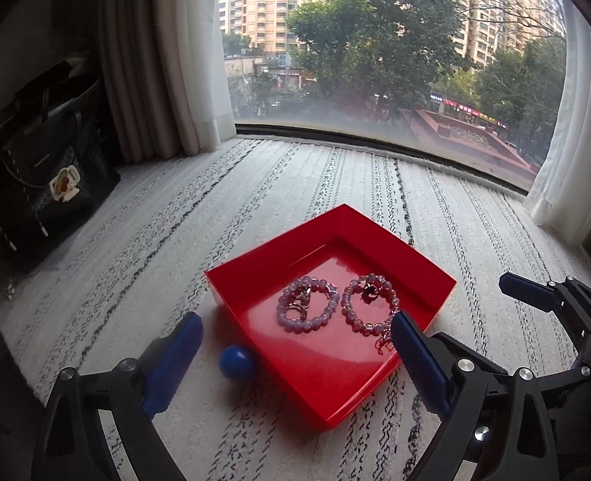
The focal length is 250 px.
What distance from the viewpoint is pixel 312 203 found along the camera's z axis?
1.348ft

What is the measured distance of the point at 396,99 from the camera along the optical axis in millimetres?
521

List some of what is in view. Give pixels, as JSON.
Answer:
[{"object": "pinkish bracelet", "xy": [347, 298]}, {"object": "lilac bracelet", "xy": [280, 310]}]

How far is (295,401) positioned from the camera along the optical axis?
0.557 feet

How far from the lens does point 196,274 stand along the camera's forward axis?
0.289m

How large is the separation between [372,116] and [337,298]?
52.2cm

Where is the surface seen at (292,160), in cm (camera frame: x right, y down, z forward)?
(-0.6, -17.9, 53.4)

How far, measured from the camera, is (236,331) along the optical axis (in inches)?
9.26

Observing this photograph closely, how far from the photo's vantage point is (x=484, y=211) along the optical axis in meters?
0.442

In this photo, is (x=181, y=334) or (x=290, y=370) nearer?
(x=181, y=334)

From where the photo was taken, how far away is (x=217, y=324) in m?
0.241

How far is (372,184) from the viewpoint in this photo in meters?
0.475

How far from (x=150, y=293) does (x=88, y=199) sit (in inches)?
11.35

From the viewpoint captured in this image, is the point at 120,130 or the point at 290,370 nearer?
the point at 290,370

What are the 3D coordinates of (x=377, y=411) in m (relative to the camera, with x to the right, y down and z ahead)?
(0.076, 0.155, 0.176)

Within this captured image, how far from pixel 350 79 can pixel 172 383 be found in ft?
2.207

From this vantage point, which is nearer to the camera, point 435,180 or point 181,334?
point 181,334

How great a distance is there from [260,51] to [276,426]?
75.8 centimetres
